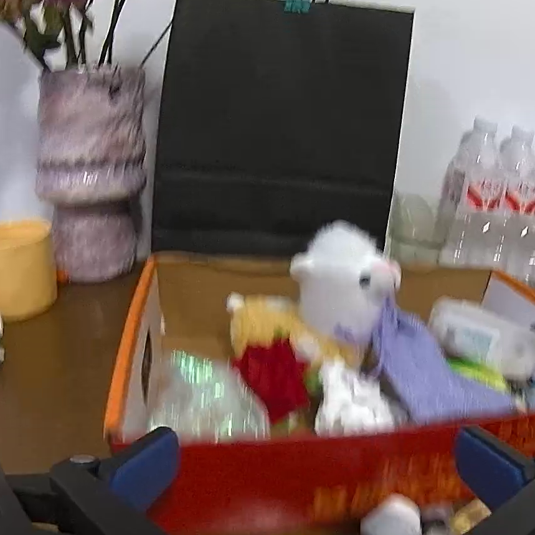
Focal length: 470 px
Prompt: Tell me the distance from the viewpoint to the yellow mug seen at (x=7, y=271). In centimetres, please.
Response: It's 36.5cm away.

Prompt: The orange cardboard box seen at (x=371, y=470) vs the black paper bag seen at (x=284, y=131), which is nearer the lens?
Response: the orange cardboard box

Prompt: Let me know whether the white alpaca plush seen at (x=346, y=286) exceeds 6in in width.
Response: No

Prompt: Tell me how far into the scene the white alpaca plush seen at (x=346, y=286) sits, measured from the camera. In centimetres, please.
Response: Roughly 28.5cm from the viewpoint.

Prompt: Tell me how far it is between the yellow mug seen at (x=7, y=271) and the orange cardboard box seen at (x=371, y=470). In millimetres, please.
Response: Looks like 372mm.

